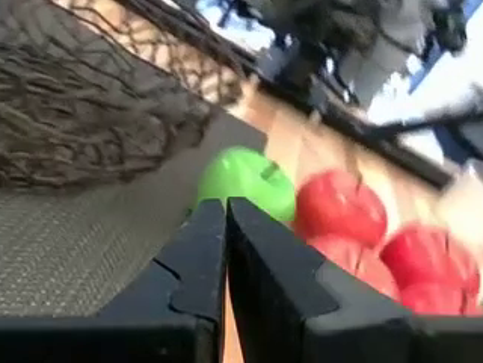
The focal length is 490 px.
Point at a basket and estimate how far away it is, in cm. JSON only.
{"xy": [23, 85], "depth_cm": 24.0}
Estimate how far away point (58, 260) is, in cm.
30.0
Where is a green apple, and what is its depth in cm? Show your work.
Location: (246, 179)
Edges: (203, 174), (294, 188)
Apparent size = sqrt((294 - 203)^2 + (188 - 174)^2) = 92 px
Real size: about 7.2 cm
Depth = focal length * real size / apparent size = 490 * 7.2 / 92 = 38.3 cm
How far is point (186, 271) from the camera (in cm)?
7.0
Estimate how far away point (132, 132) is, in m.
0.282
